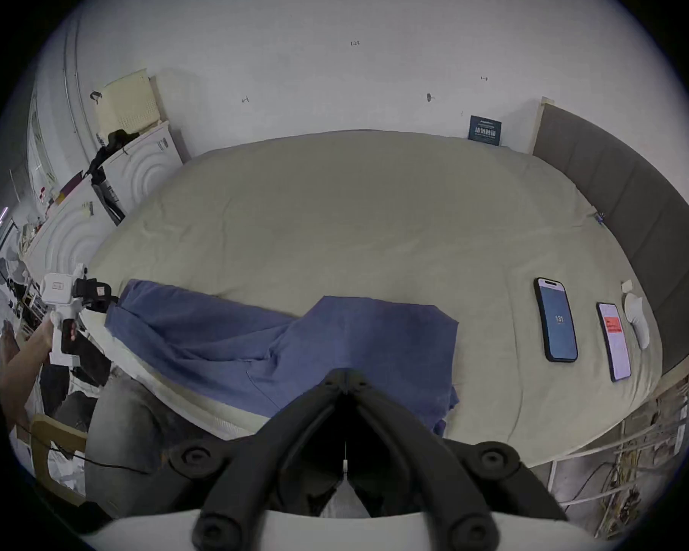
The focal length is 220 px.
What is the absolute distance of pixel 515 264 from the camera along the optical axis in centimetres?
30.2

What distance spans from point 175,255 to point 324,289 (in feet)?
1.279

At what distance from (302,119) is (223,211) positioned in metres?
0.822

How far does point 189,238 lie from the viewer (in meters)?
0.439

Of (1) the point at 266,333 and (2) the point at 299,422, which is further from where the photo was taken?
(1) the point at 266,333

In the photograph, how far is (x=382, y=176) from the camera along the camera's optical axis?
51.9cm

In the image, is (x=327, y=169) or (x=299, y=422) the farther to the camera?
(x=327, y=169)

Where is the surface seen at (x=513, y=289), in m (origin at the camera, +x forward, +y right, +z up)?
(0.275, 0.269, -0.022)

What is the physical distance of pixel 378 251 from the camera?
0.347m

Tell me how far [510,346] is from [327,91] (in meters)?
1.213

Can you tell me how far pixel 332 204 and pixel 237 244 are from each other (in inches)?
8.52

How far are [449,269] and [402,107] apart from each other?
967 mm

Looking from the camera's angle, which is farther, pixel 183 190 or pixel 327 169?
pixel 183 190

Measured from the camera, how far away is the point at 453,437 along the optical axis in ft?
0.571

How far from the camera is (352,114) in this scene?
0.896 meters

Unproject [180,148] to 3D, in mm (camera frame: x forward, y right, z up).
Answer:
(1126, -1244, 958)

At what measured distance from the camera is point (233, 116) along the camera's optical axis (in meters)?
0.957

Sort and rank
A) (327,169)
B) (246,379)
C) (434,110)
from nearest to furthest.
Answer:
(246,379)
(327,169)
(434,110)

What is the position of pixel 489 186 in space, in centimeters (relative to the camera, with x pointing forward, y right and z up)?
(46.7, 39.3, 24.4)

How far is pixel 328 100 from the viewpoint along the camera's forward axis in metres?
0.855

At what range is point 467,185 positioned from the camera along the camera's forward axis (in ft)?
1.543

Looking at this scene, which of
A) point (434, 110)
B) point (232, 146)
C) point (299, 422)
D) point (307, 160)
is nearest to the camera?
point (299, 422)

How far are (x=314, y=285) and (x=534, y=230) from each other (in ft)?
1.544
